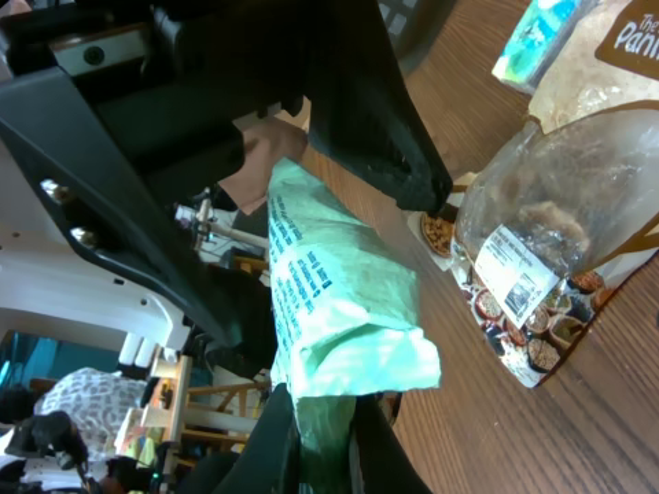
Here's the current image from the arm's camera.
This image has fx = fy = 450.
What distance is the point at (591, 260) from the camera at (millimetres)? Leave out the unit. 221
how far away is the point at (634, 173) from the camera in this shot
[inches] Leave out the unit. 8.2
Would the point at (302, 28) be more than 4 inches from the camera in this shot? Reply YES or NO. YES.
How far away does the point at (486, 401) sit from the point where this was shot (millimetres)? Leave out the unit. 279
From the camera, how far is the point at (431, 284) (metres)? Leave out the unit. 0.374
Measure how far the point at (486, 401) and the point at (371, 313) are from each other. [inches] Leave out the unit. 10.0
